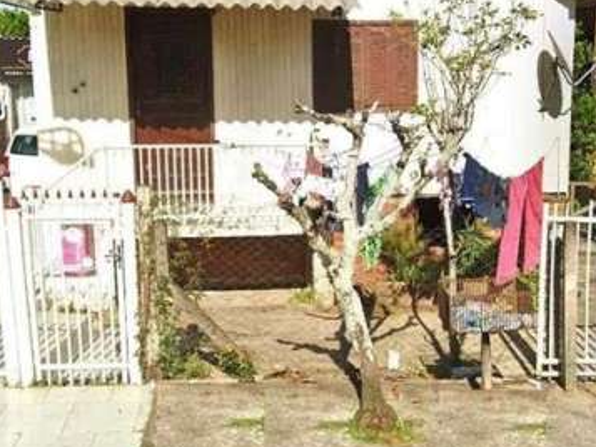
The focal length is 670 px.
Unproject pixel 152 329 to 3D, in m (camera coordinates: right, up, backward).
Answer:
(-1.17, -0.84, -5.38)

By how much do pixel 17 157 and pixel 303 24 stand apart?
4.22 m

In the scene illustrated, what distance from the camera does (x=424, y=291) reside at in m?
8.96

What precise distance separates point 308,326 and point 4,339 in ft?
12.8

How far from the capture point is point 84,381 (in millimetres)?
5337

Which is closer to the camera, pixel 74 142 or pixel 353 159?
pixel 353 159

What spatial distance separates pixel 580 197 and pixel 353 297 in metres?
8.92

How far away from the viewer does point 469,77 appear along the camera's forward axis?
707cm

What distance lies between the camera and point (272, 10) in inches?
338

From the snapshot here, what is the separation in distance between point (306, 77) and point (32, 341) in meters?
5.09

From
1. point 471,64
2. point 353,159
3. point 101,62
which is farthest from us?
point 101,62

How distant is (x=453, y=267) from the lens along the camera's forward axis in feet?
21.2

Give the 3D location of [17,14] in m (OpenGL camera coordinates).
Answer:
(-12.01, 8.97, -27.51)

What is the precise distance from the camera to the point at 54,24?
819cm

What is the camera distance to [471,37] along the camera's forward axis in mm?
7784

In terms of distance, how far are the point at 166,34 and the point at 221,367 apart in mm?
4597

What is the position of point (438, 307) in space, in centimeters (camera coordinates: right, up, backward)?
(175, -105, -872)

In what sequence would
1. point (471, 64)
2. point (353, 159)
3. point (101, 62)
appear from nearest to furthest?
1. point (353, 159)
2. point (471, 64)
3. point (101, 62)

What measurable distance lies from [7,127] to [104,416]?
18213 mm

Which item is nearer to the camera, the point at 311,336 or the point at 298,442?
the point at 298,442

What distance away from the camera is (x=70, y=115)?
848 cm

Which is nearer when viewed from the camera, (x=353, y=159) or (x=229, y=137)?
(x=353, y=159)

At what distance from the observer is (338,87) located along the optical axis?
888 cm
